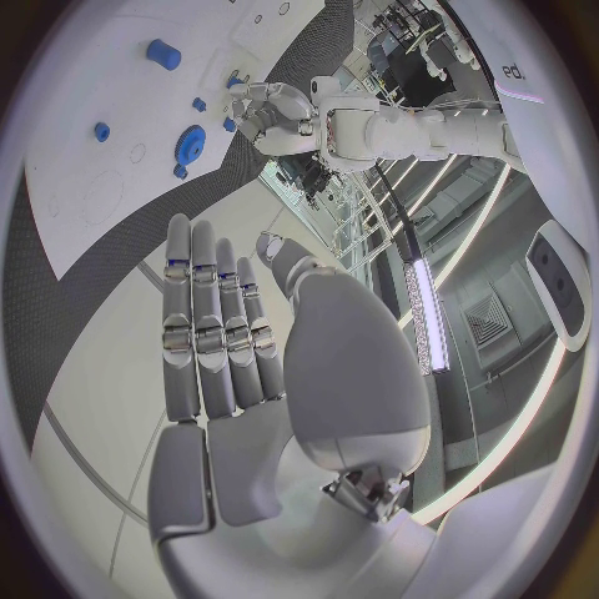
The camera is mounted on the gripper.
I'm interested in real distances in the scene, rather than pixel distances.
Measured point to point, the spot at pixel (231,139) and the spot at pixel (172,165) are 173 millimetres apart.
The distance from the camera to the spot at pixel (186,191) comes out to 317 millimetres.
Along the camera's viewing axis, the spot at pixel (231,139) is 319 millimetres out.
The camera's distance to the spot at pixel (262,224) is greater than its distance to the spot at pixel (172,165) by 1175 millimetres.
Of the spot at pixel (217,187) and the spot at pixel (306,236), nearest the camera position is the spot at pixel (217,187).
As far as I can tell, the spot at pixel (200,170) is 306 millimetres from the camera.
